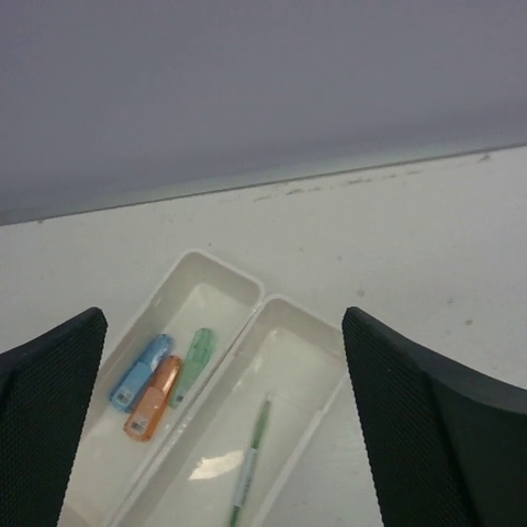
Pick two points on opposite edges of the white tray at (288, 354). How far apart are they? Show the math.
Physical size ≈ 9.3 cm
Edges: (195, 403), (290, 470)
Size in the image = √((290 − 195)² + (470 − 403)²) = 116 px
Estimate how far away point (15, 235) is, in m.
0.545
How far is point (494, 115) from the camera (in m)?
0.507
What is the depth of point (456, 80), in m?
0.456
